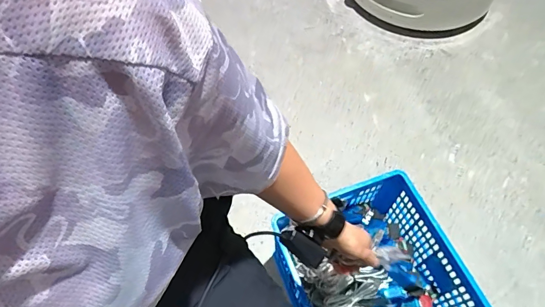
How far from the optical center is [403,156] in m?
1.225

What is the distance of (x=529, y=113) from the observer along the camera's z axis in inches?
50.77

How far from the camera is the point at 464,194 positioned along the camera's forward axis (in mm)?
1160

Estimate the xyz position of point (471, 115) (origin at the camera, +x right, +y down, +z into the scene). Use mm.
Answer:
(691, -132, 1296)

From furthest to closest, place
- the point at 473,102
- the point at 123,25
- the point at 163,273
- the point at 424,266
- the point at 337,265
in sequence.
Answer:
the point at 473,102 > the point at 424,266 > the point at 337,265 > the point at 163,273 > the point at 123,25

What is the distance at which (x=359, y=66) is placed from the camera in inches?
59.30

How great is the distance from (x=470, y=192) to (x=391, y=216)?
1.135 ft

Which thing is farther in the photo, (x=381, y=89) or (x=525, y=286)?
(x=381, y=89)

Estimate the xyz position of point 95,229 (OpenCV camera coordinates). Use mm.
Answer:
(-104, 45, 220)

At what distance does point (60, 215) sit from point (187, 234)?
0.339 ft

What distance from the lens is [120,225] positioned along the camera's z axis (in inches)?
8.70

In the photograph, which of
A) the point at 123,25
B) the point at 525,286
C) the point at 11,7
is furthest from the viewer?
the point at 525,286

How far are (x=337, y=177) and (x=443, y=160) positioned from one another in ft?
1.180

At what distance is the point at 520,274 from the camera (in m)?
1.039

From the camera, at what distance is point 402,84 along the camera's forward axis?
1417mm

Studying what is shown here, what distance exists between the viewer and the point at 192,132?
0.260m

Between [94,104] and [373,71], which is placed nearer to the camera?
[94,104]

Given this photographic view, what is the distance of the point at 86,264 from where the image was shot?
0.753 ft

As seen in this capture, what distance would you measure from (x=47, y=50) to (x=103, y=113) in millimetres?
38

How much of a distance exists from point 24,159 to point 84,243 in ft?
0.223

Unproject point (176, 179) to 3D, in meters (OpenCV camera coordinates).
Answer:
(-0.062, 0.017, 0.240)

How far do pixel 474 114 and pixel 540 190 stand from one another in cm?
31.7

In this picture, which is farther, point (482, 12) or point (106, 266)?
point (482, 12)
